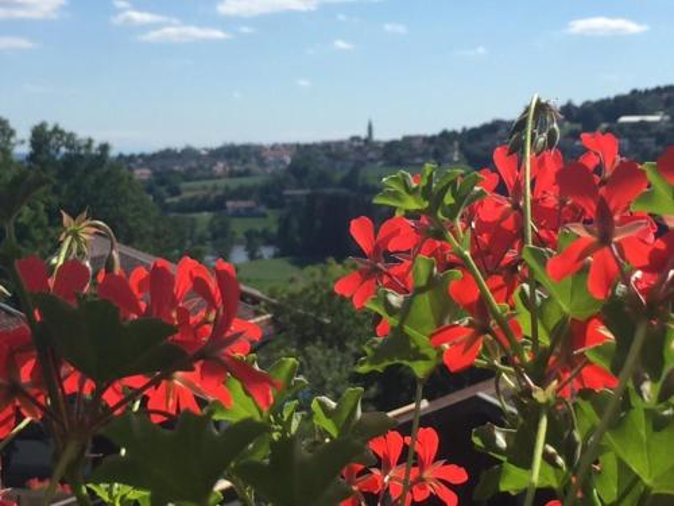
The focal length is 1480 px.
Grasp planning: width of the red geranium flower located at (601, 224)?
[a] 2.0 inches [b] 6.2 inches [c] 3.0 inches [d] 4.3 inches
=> [a] 2.0 inches
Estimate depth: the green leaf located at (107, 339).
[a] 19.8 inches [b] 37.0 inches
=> [a] 19.8 inches
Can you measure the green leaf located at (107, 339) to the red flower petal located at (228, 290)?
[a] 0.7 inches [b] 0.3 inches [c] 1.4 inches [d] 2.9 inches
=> [d] 2.9 inches
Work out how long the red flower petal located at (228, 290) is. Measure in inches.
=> 1.0 inches.
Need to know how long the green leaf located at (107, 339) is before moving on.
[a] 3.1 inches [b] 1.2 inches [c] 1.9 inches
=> [c] 1.9 inches
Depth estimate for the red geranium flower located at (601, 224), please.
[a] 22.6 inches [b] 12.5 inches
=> [a] 22.6 inches
